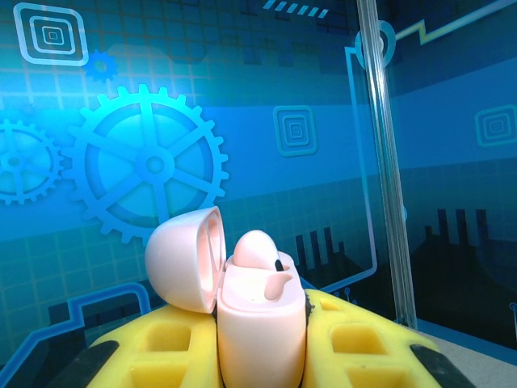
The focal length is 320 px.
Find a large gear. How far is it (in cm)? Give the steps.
Position in the image: (105, 137)
Opposite edges: (72, 197), (210, 120)
Size in the image = sqrt((210 - 72)^2 + (197 - 120)^2) = 158 px
Actual size ≈ 27.9 cm
Depth = focal length * actual size / size in the image = 320 * 27.9 / 158 = 56.5 cm
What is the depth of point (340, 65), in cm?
80.4
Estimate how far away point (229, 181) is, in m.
0.640
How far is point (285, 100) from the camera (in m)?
0.717
